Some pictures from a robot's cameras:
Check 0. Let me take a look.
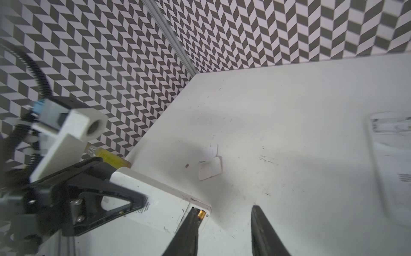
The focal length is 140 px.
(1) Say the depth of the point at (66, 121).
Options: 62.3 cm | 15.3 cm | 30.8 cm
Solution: 15.3 cm
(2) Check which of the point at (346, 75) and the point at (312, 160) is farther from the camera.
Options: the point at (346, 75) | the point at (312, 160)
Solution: the point at (346, 75)
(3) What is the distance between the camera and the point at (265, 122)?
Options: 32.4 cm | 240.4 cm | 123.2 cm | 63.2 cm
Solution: 32.4 cm
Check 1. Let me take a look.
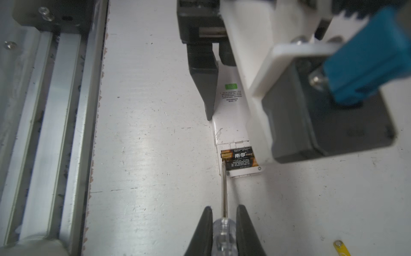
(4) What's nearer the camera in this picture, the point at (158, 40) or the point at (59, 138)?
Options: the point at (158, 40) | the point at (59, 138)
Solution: the point at (59, 138)
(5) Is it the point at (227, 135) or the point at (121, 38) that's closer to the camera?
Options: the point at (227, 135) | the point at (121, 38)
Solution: the point at (227, 135)
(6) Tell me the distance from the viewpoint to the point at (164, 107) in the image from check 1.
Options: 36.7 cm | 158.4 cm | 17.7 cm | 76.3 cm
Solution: 17.7 cm
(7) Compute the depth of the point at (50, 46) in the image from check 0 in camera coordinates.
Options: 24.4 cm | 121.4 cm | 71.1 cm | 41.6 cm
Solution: 41.6 cm
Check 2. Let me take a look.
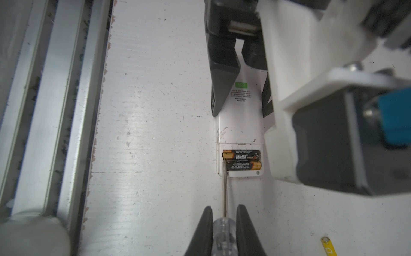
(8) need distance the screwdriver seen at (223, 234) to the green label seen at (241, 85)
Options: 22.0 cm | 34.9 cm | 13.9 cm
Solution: 13.9 cm
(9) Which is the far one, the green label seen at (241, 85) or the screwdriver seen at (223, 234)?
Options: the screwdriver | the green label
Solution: the green label
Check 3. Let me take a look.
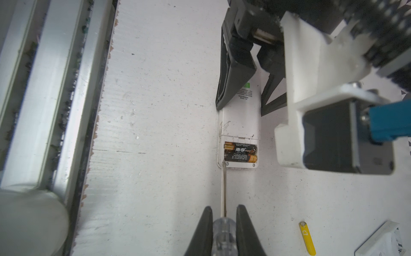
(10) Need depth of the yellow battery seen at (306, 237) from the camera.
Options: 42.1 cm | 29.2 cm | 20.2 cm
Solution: 20.2 cm
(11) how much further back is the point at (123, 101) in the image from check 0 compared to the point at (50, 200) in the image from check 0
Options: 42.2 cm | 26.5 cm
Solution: 42.2 cm
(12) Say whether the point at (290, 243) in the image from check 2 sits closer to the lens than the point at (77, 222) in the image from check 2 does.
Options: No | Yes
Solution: No
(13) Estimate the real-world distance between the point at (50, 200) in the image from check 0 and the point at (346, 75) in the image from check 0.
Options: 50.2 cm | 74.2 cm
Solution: 50.2 cm
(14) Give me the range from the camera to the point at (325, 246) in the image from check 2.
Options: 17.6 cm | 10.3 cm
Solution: 17.6 cm
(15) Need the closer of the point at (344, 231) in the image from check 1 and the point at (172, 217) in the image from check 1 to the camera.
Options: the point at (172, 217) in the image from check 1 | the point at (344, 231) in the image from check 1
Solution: the point at (172, 217) in the image from check 1
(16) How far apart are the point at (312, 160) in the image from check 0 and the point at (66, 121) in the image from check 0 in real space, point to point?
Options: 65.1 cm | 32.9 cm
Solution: 32.9 cm
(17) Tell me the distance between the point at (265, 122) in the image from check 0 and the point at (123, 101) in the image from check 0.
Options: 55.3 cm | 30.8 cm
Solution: 55.3 cm
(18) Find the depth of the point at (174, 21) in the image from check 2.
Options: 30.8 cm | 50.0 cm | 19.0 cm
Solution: 19.0 cm
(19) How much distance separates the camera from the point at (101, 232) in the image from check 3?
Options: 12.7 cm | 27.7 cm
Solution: 12.7 cm
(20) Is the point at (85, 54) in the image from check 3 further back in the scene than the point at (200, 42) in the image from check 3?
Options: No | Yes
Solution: No
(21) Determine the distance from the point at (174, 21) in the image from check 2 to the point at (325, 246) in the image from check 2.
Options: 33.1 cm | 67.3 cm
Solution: 33.1 cm
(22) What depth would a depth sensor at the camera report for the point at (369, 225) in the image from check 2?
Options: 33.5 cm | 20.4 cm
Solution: 20.4 cm
